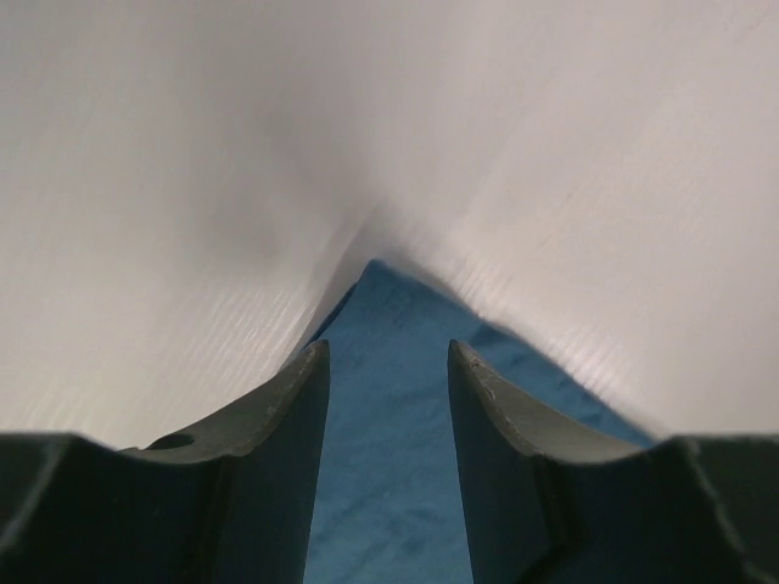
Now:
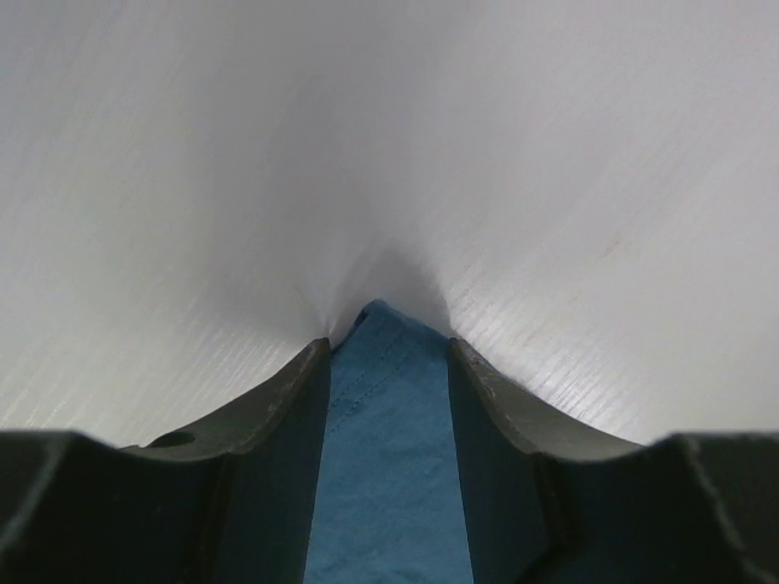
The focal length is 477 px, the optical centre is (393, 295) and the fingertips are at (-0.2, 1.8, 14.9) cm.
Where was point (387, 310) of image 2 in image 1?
[383, 268]
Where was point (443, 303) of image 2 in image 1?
[429, 253]
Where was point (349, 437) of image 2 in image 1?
[356, 387]
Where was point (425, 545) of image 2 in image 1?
[433, 484]
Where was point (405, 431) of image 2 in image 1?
[406, 377]
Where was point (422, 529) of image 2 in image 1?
[430, 469]
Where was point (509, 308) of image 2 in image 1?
[487, 255]
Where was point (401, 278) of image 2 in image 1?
[389, 232]
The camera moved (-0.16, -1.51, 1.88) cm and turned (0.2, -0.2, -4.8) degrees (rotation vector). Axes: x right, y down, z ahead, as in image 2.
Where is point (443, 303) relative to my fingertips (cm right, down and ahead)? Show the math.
Match in image 1: (429, 253)
Lens distortion: small
Corrected for the turn = (429, 253) rotated by (-0.2, 0.2, 4.8) degrees = (434, 258)
Shift in y = 258 - 303 = -45 px
Pixels from centre = 258 - 295 = -37 px
Depth = (focal length * move down - pixels from centre * move ahead) / shift = (477 * (-1.51) - (-37) * 1.88) / (-45) = (-720.27 - (-69.56)) / (-45) = -650.71 / (-45) = 14.5 cm
Right of the camera = (x - centre x) * depth / focal length = (443 - 393) * 14.5 / 477 = 1.5 cm
Down from the camera = (y - centre y) * depth / focal length = (303 - 295) * 14.5 / 477 = 0.2 cm
Offset = (right, down, depth) - fingertips = (1.5, 0.2, 14.5) - (-0.2, 1.8, 14.9) = (1.7, -1.6, -0.4) cm
Is that point where the fingertips would close? maybe
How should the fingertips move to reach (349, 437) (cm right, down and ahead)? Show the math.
Match in image 1: (356, 387)
Lens distortion: small
Corrected for the turn = (356, 387) rotated by (-0.2, 0.2, 4.8) degrees = (350, 385)
Shift in y = 385 - 437 = -52 px
Pixels from centre = 385 - 295 = 90 px
Depth = (focal length * move down - pixels from centre * move ahead) / shift = (477 * (-1.51) - 90 * 1.88) / (-52) = (-720.27 - 169.2) / (-52) = -889.47 / (-52) = 17.1 cm
Right of the camera = (x - centre x) * depth / focal length = (349 - 393) * 17.1 / 477 = -1.6 cm
Down from the camera = (y - centre y) * depth / focal length = (437 - 295) * 17.1 / 477 = 5.1 cm
Offset = (right, down, depth) - fingertips = (-1.6, 5.1, 17.1) - (-0.2, 1.8, 14.9) = (-1.4, 3.3, 2.2) cm
Is that point where the fingertips would close? no
